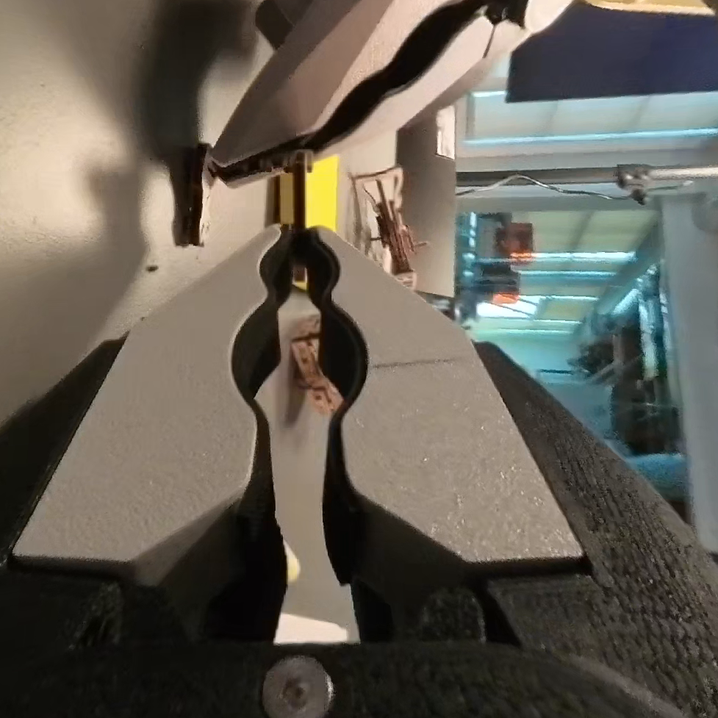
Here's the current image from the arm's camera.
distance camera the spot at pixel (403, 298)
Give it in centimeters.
Its depth is about 10.8 cm.
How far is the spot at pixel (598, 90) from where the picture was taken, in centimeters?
Around 221.8 cm.
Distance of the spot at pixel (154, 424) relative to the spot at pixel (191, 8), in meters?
About 0.111 m.
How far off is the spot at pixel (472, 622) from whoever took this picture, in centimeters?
It's 6.4 cm away.
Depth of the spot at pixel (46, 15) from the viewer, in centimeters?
The depth is 8.6 cm.
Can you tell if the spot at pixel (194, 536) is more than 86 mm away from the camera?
no
